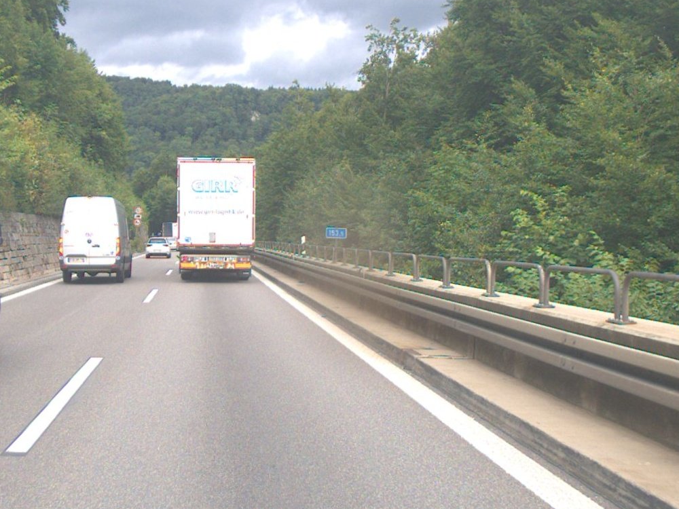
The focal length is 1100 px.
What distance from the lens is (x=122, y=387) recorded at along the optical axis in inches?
427

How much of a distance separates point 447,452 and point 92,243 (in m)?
26.0

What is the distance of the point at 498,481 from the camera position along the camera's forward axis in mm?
7129

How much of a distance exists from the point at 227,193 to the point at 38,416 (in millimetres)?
26057

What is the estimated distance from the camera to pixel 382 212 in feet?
170

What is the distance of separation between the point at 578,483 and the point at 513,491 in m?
0.52

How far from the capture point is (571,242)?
25.4 m

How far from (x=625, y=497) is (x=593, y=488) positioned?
392 mm

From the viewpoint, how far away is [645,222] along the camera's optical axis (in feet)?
79.6

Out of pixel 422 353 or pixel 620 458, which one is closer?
pixel 620 458

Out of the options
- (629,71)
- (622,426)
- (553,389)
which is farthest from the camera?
(629,71)

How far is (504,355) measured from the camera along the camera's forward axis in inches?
471

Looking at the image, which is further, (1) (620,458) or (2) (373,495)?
(1) (620,458)

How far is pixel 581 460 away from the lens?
7.55 metres

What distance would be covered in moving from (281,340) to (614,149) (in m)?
13.9

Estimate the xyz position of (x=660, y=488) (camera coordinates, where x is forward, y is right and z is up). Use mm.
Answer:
(6400, 1789, -1254)

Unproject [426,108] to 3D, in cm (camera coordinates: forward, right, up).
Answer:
(6566, 512, 825)

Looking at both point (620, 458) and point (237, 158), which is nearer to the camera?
point (620, 458)

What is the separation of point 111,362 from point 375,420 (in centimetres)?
481

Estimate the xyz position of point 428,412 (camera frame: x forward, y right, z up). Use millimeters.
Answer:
(9770, 768, -1318)

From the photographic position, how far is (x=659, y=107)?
2736 cm

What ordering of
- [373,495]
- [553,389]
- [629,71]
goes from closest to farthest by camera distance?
[373,495], [553,389], [629,71]

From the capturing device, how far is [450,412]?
9797mm
